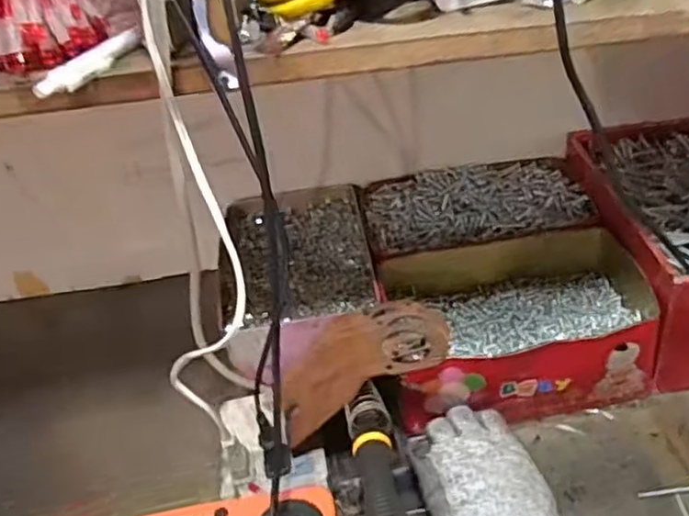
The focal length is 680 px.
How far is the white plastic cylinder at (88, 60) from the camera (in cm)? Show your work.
Opposite edges: (35, 96), (141, 38)
Actual size ≈ 6.5 cm
Size in pixels = √((141 - 35)² + (96 - 38)²) = 121 px
Distance from the camera = focal length × actual size / size in pixels = 680 × 6.5 / 121 = 36.5 cm
